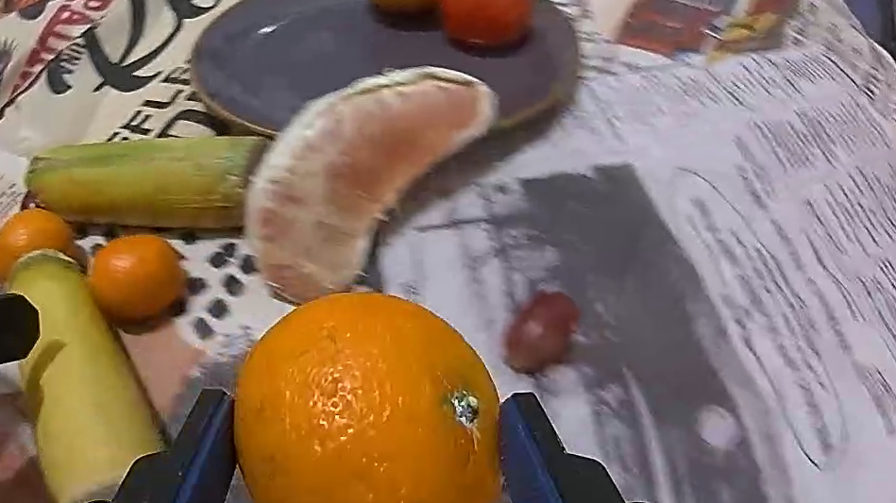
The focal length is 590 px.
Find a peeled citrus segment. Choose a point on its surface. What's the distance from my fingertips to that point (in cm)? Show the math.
Where the fingertips would meet: at (368, 425), depth ≈ 12.9 cm
Peeled citrus segment: at (363, 176), depth ≈ 19.3 cm
Forward = object depth - fingertip depth = 19.3 - 12.9 = 6.4 cm
Right of the fingertips ≈ -0.1 cm
Down from the fingertips ≈ -6.5 cm
Straight-line distance = sqrt(forward^2 + right^2 + down^2) = sqrt(6.4^2 + (-0.1)^2 + (-6.5)^2) = 9.1 cm
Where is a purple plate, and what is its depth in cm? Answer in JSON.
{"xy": [287, 54], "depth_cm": 29.1}
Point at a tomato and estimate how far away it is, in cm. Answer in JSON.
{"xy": [485, 2], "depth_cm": 26.2}
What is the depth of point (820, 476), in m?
0.129
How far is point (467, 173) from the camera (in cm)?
22.7
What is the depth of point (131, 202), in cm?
21.6
